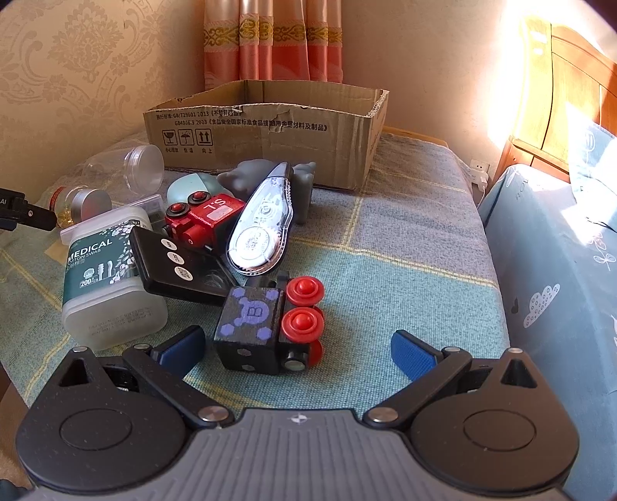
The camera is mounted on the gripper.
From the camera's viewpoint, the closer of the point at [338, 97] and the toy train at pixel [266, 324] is the toy train at pixel [266, 324].
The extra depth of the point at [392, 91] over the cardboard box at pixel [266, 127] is six hundred eighty millimetres.
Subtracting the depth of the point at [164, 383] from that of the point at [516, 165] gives six hundred sixty-three millimetres.
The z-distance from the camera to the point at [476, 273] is one hundred ninety-five millimetres.
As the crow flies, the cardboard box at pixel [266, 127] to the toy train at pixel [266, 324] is one hundred ninety-two millimetres.
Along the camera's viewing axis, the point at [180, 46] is four hundred seventy-three millimetres out.
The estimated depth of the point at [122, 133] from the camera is four hundred thirty-eight millimetres.
